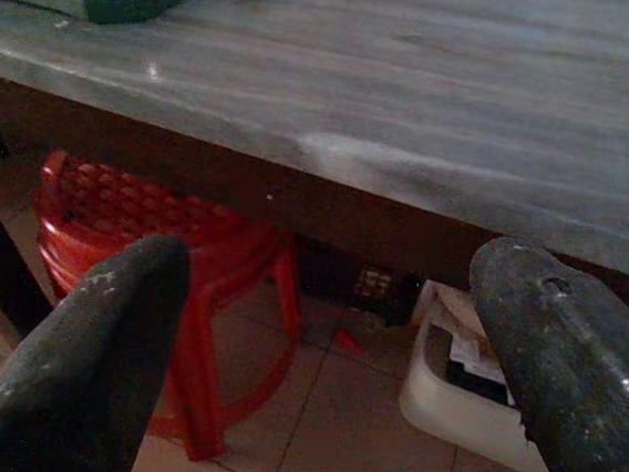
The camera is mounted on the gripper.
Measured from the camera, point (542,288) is 7.8 cm away.
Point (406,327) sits 92.0 cm from the camera.
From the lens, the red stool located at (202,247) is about 44.6 cm away.
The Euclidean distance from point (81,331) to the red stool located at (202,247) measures 39.2 cm.
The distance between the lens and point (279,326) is 89.3 cm.
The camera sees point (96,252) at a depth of 43.5 cm.
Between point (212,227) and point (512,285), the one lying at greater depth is point (212,227).
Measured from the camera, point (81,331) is 6.2 cm away.
